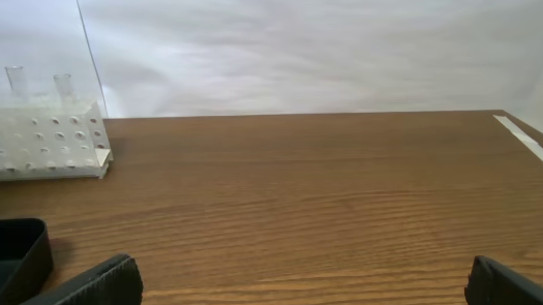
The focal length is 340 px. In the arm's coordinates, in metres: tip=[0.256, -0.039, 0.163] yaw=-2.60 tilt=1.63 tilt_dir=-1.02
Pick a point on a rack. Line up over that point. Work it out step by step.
Rack: pixel (36, 144)
Spot straight below the gripper: below the image
Offset right in the image ≈ -0.331 m
Offset up in the image ≈ 0.264 m
Image right, in the arm's axes = (cos(yaw), sin(yaw)) = (cos(-2.60), sin(-2.60)) = (-0.857, -0.516)
Image up, in the arm's axes = (-sin(yaw), cos(yaw)) = (0.516, -0.857)
Move = offset right · image right + offset up · image up = -0.331 · (-0.857, -0.516) + 0.264 · (0.516, -0.857) = (0.420, -0.055) m
Goal = tip + move = (0.256, -0.039) + (0.420, -0.055) = (0.676, -0.094) m
Distance to move = √(0.420² + (-0.055)²) = 0.424 m
Already lined up (within 0.02 m)? 0.424 ≥ 0.02, so no
